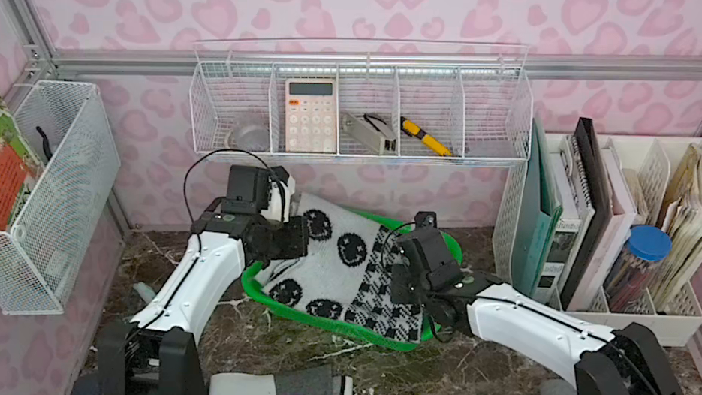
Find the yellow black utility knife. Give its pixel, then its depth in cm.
(433, 144), 99.2 cm
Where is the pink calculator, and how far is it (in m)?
(311, 102), 0.964 m
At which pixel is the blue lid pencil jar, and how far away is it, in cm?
(628, 287), 98.1 cm
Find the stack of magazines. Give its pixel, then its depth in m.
(698, 207), 0.888 m
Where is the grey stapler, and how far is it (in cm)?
(381, 139), 91.3 cm
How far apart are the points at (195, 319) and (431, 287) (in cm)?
32.0
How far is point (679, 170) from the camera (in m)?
1.02
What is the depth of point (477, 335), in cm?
70.9
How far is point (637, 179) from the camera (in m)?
1.03
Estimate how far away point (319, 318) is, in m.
0.96
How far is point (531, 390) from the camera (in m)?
0.98
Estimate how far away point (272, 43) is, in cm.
96.3
